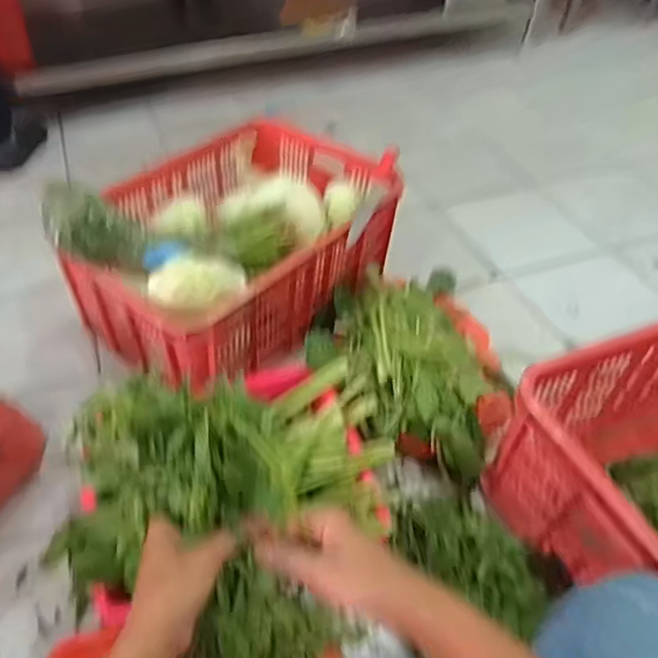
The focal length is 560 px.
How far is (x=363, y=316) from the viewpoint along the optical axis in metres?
1.070

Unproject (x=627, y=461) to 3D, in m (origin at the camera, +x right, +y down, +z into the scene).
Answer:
(0.458, 0.210, 0.944)

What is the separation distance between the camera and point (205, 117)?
199.2 centimetres

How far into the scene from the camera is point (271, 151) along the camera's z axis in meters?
1.319

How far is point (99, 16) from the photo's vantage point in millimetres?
1957

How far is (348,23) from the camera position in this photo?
186.1 cm

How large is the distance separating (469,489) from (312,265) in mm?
460

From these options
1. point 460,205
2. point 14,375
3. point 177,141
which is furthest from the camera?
point 177,141

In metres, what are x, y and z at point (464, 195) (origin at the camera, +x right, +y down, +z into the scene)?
(0.357, -0.363, 1.616)

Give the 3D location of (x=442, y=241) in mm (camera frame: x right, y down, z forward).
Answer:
(287, -227, 1544)

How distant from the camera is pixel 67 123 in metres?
1.806

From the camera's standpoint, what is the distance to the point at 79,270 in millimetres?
1055

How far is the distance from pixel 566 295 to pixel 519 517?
0.691m

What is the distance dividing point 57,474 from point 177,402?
0.613m

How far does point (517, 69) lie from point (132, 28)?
4.997 feet

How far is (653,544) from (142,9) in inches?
87.99

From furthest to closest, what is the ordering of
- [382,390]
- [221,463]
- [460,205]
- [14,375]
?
[460,205]
[14,375]
[382,390]
[221,463]

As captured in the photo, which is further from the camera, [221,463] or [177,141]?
[177,141]

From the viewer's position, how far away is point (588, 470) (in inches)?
27.85

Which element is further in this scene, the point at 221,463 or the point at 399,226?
the point at 399,226

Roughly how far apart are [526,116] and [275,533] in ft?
8.020

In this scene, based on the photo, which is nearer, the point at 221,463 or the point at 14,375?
the point at 221,463

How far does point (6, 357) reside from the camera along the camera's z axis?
1106mm
